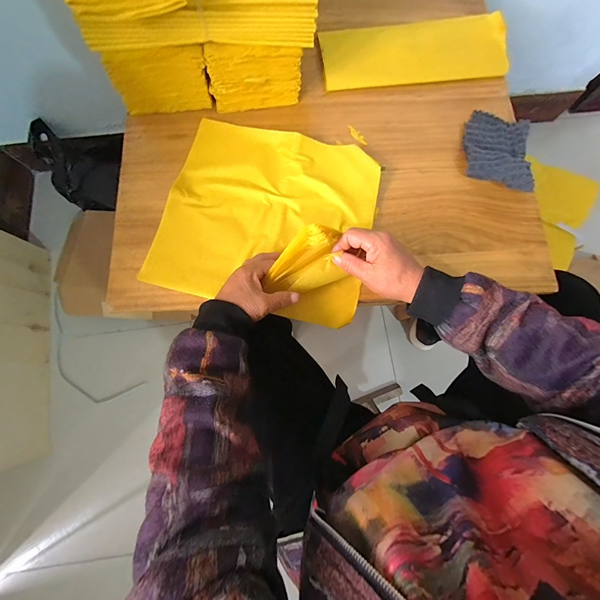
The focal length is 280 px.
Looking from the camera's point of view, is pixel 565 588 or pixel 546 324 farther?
pixel 546 324

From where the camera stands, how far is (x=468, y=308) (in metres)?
0.292

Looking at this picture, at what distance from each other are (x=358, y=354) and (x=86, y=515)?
0.929 metres

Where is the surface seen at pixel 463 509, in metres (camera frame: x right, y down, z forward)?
(0.114, 0.146, 0.196)

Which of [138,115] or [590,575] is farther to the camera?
[138,115]

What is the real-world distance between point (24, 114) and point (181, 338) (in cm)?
116.0

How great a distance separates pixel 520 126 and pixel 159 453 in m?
0.686

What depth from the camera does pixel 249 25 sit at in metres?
0.389

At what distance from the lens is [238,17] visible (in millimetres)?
381

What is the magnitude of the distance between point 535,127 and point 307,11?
1182 millimetres

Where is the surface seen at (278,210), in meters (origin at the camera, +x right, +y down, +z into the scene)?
(-0.034, -0.140, 0.441)

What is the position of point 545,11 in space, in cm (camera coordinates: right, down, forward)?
(71.5, -83.9, 82.1)

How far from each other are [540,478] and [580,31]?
49.53 inches

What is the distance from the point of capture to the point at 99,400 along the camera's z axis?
82.1cm

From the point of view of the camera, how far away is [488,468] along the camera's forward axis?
236 mm

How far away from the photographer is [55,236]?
36.82 inches

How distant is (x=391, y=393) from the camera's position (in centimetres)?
80.9

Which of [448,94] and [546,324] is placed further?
[448,94]

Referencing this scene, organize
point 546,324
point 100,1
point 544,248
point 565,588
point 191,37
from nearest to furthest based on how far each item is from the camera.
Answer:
point 565,588
point 546,324
point 100,1
point 191,37
point 544,248

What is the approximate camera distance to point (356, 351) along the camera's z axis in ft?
2.867

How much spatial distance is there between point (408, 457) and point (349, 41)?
65.1 cm

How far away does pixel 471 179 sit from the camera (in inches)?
18.09

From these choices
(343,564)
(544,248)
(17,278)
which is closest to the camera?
(343,564)
